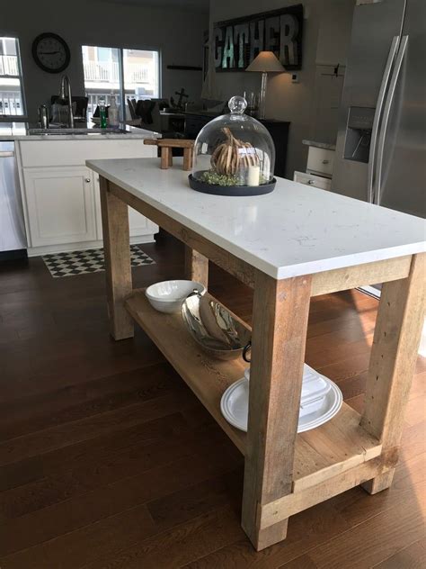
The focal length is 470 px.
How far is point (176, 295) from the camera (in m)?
2.336
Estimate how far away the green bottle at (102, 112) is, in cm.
423.8
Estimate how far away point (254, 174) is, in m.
1.678
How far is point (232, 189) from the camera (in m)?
1.638
